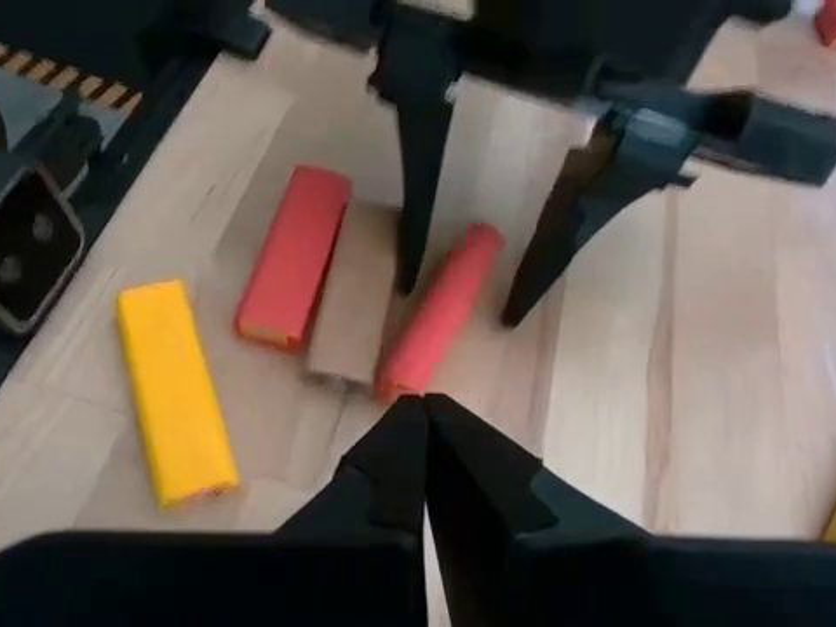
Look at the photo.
- From the camera's perspective, if the gripper moves sideways to knock the yellow block at (176, 391) aside, is the gripper side closest to the yellow block at (176, 391) its right or left?
- left
- If I rotate the picture 90 degrees clockwise, is the gripper above or below the yellow block at (176, 391)?
- below
